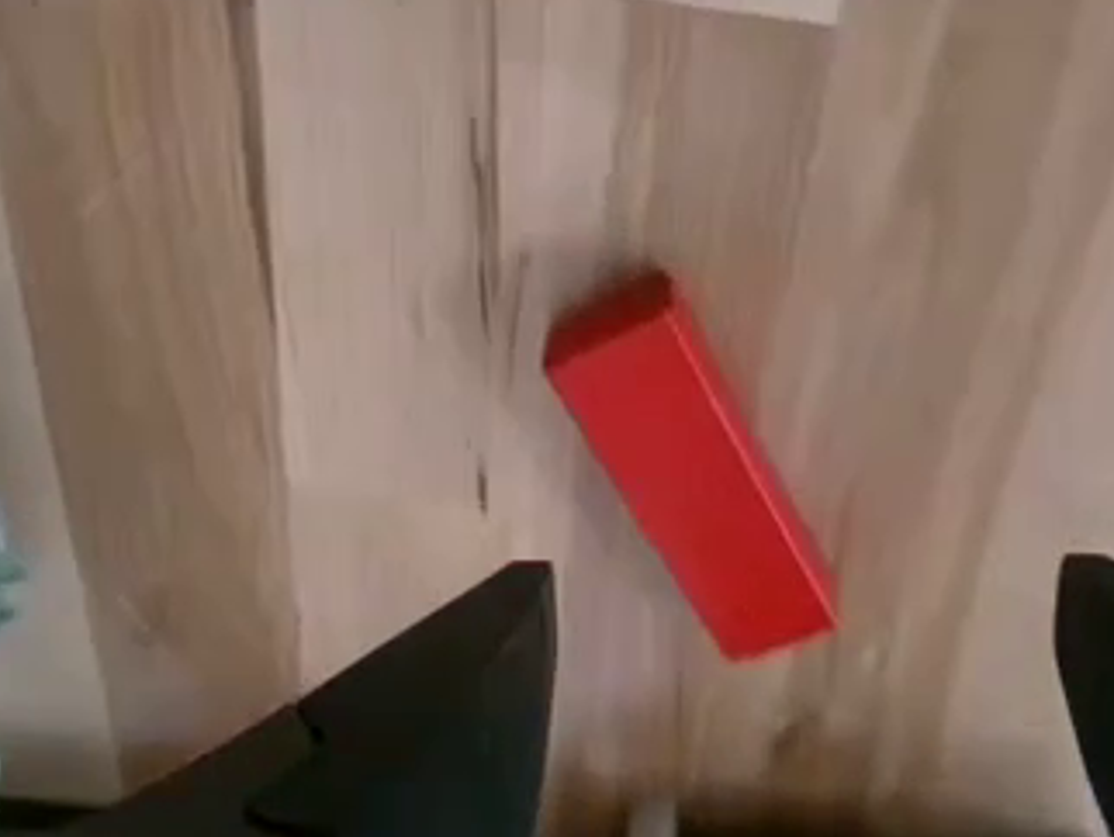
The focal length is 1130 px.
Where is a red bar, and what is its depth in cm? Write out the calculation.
Pixel: (634, 375)
Endpoints: (631, 509), (755, 441)
Size in pixels = √((755 - 631)² + (509 - 441)²) = 141 px
True size ≈ 2.6 cm
Depth = focal length × true size / size in pixels = 1130 × 2.6 / 141 = 20.8 cm
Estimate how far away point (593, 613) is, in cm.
23.8
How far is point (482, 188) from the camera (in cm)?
18.8
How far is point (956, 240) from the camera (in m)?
0.193
